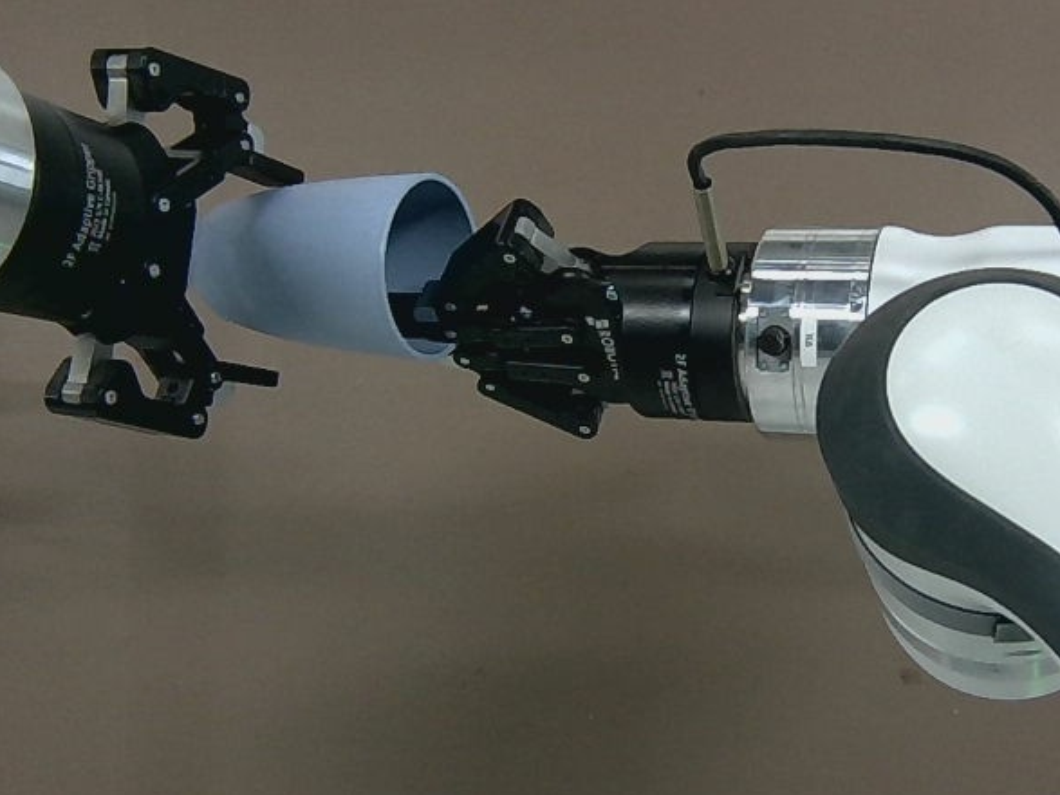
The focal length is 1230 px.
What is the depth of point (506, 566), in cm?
84.3
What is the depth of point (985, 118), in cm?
87.5
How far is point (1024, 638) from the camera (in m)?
0.39
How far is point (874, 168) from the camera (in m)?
0.87
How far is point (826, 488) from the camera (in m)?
0.85
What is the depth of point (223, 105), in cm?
50.7
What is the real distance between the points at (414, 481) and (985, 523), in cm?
58.5
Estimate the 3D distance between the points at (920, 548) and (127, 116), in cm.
33.9
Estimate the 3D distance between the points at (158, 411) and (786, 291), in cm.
25.1
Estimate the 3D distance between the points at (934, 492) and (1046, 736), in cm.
57.2
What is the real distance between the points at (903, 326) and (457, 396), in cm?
54.7
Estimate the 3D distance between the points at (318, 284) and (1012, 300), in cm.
28.9
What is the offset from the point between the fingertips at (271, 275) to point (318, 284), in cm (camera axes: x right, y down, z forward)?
3.9, 1.0, -5.8
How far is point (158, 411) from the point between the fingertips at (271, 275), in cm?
9.9
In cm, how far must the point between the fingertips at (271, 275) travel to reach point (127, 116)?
10.8
